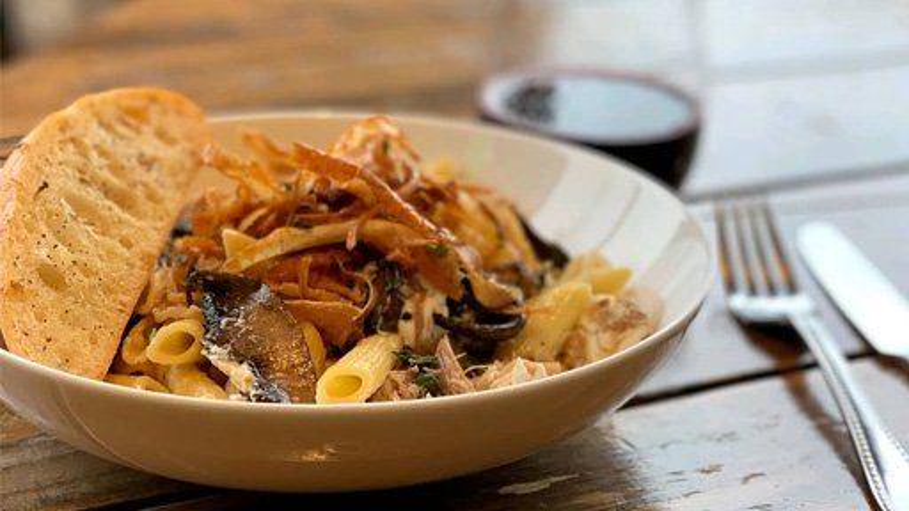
### Sanity check: how long is the pasta dish really?
A) 0.05 meters
B) 0.16 meters
C) 0.09 meters
D) 0.03 meters
B

### Is the sliced mushroom @ <256, 338> small enough across to fit a 0.01 meters opening?
A) Yes
B) No
B

### What size is the red wine along its longest edge?
A) 0.01 meters
B) 0.02 meters
C) 0.10 meters
D) 0.04 meters
C

### Which is nearer to the camera, would you say: the pasta dish or the red wine?
A) the pasta dish
B) the red wine
A

### nearer the camera? the fork tine @ <774, 249> or the shredded chicken @ <604, 330>
A) the shredded chicken
B) the fork tine
A

